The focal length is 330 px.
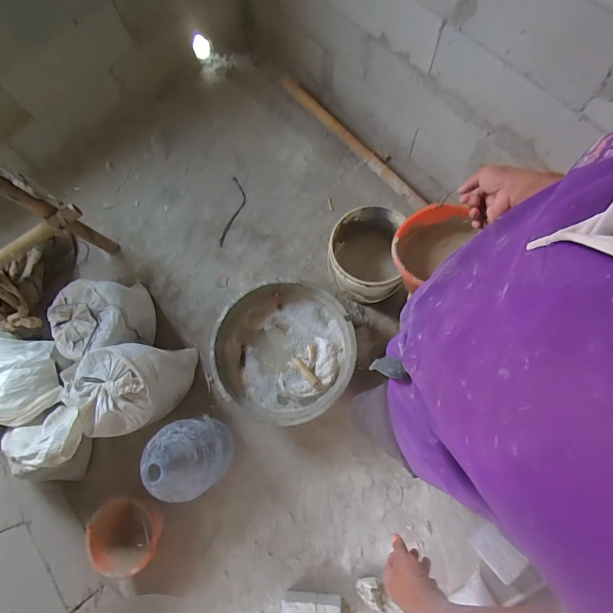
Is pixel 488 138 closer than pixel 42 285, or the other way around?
pixel 488 138

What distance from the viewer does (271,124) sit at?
1.576 meters

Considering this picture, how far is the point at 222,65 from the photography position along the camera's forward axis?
5.397ft

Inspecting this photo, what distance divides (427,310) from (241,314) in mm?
1049

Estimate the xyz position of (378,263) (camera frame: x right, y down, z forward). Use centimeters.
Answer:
(26.4, -15.9, 123.2)

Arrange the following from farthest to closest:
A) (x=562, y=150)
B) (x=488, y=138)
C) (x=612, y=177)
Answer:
(x=488, y=138) > (x=562, y=150) > (x=612, y=177)

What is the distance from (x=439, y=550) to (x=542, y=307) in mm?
1263

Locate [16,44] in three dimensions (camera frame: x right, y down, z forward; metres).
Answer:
(-1.017, -0.919, 1.172)

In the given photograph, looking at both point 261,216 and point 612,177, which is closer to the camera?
point 612,177

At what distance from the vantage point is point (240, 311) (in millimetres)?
1304

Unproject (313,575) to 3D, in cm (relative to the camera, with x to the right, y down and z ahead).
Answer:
(2.4, 89.0, 110.9)

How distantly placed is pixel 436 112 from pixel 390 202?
0.410 m

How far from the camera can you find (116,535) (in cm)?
108.7

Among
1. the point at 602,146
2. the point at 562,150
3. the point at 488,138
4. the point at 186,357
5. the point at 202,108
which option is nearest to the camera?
the point at 602,146

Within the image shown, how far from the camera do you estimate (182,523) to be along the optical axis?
113.8 centimetres

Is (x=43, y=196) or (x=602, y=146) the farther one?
(x=43, y=196)

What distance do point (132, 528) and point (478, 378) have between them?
1.338 m

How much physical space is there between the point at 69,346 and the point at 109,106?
1130 millimetres

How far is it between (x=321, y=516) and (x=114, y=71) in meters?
1.954

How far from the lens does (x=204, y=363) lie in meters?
1.327

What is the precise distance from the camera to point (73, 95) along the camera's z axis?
1.403 meters

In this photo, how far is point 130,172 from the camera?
1.528 m

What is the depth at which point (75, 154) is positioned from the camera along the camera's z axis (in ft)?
5.136
